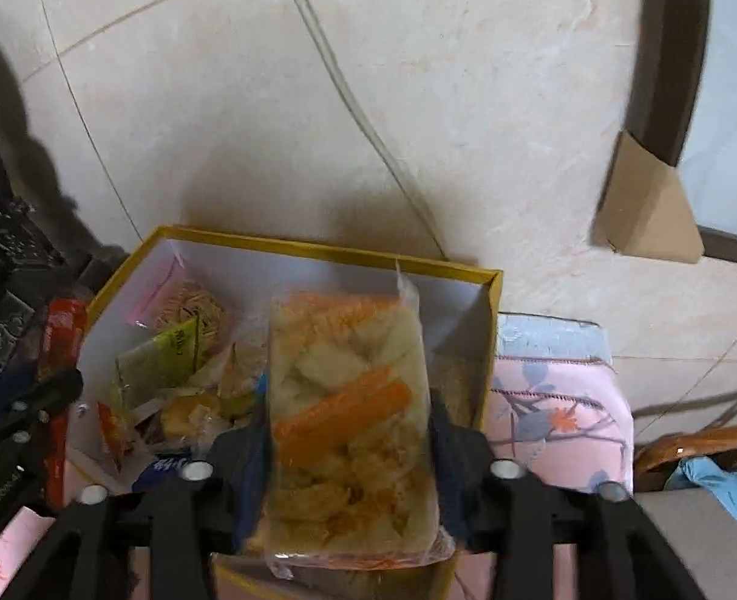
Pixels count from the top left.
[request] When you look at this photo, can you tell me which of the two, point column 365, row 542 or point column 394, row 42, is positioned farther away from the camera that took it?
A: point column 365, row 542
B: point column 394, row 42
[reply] B: point column 394, row 42
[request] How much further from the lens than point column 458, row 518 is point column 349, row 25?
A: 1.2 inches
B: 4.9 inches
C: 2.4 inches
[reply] B: 4.9 inches
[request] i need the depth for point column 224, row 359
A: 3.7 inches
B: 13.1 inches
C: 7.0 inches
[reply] B: 13.1 inches
